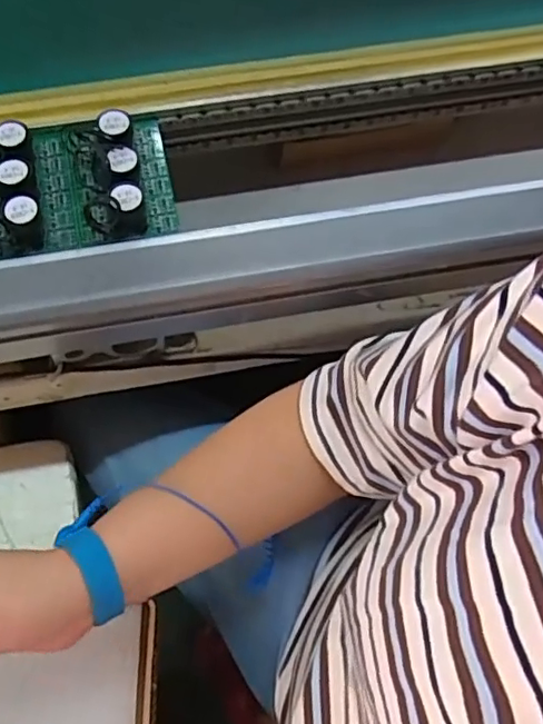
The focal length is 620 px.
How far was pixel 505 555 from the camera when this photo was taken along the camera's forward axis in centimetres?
25.1

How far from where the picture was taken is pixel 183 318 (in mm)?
408

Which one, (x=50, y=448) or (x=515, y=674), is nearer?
(x=515, y=674)

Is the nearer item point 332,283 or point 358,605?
point 358,605

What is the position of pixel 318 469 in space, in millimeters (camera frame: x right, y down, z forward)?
(25, 66, 399)

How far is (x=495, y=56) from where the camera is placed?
0.502 meters

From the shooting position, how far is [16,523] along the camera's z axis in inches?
20.76

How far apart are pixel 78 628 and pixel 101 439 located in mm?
260

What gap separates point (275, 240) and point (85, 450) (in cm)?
31.0

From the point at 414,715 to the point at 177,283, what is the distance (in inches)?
9.78

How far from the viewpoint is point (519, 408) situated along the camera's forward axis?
261mm

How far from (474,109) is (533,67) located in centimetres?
4.7

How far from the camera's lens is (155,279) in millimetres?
380

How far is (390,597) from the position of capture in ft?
0.959

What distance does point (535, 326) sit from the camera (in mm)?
261

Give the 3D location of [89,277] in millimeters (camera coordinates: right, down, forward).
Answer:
(-115, -53, 374)

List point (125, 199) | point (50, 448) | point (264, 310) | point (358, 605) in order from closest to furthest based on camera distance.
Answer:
point (358, 605) → point (125, 199) → point (264, 310) → point (50, 448)

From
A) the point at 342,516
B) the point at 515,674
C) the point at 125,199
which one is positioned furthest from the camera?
the point at 342,516

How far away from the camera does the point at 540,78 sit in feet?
1.723

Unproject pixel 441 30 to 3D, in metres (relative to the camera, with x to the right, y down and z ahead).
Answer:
(0.121, -0.247, 0.489)

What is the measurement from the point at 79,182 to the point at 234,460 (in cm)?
21.5

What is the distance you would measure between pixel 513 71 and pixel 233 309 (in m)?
0.295
